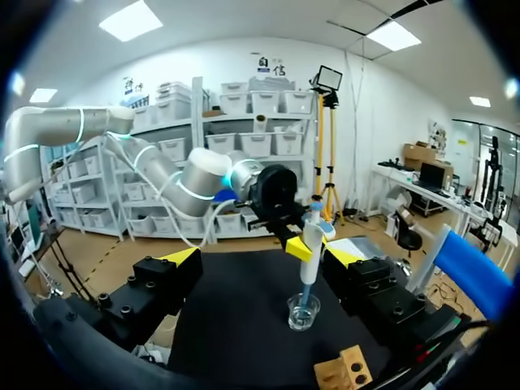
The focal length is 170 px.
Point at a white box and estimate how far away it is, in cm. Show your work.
Pixel: (255, 144)
Edges: (242, 145), (270, 145)
Apparent span = 270 - 242 = 28 px
True span ≈ 26.0 cm
Distance = focal length · true span / apparent span = 170 · 26.0 / 28 = 157.9 cm
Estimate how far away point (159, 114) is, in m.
1.399
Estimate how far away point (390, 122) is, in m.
2.180
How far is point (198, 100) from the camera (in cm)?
140.0
